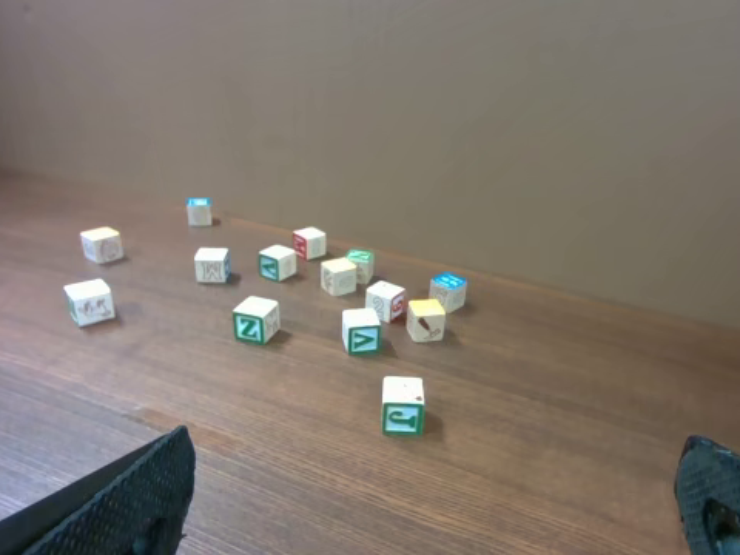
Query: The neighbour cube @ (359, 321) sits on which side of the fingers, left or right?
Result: Left.
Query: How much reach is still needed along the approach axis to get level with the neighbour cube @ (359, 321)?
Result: 316 millimeters.
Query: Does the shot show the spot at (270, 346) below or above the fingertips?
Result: Above.
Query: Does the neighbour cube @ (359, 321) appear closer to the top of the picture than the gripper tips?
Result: Yes.
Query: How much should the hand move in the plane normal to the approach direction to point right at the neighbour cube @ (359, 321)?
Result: Left: 70 millimeters, then down: 150 millimeters.
